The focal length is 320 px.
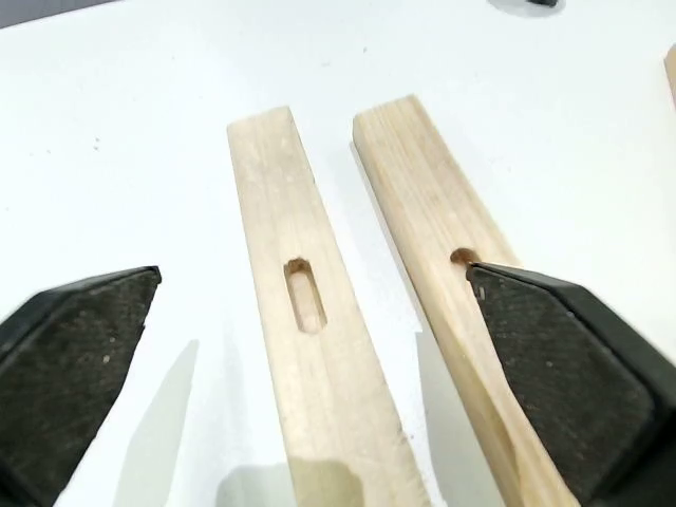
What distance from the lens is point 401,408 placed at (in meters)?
0.116

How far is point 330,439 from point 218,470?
0.047 m

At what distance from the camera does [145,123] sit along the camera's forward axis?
8.07 inches

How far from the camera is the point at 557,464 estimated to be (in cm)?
6.5

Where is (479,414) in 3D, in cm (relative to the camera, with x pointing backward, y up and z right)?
(-10.4, -4.7, 4.6)

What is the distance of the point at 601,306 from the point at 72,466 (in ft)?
0.359

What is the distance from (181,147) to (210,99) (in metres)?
0.044

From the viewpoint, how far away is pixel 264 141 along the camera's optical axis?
160 mm

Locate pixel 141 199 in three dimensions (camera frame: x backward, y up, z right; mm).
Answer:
(-176, 38, -107)

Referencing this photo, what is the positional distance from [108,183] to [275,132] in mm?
103

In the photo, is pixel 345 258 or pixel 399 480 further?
pixel 345 258

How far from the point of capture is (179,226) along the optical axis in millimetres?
166

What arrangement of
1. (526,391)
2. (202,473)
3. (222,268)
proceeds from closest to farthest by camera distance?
1. (526,391)
2. (202,473)
3. (222,268)

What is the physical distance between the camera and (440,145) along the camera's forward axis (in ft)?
0.489

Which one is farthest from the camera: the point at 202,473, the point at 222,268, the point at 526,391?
the point at 222,268

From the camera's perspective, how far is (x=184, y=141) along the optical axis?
7.68 inches

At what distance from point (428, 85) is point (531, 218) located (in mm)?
108

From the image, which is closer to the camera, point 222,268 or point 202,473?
point 202,473

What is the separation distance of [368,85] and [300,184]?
106 millimetres

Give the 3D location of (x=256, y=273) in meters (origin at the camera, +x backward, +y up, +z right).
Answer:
(-0.124, -0.002, -0.031)

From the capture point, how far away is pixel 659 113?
0.176m

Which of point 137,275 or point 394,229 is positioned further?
point 394,229

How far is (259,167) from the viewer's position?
15.2 centimetres
